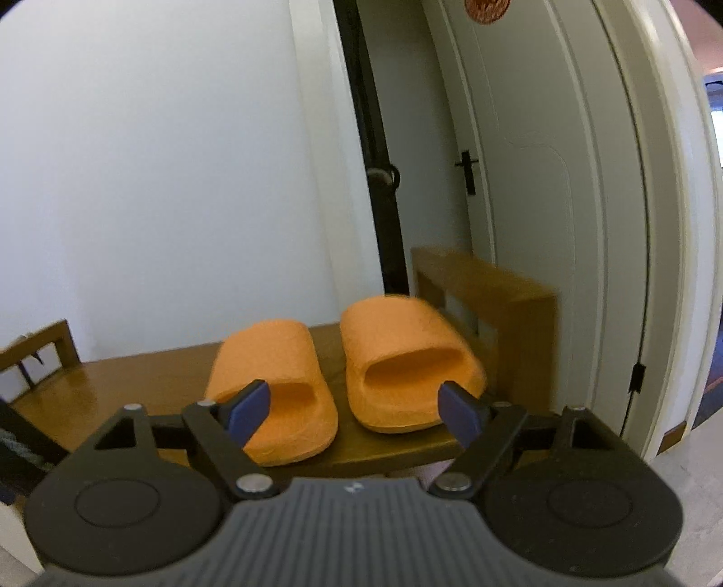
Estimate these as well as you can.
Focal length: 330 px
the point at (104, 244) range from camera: 453 mm
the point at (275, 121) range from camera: 436 mm
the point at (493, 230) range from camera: 1170 mm
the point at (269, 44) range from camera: 401 mm
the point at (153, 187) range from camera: 442 mm
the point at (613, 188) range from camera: 652 mm
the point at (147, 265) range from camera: 473 mm
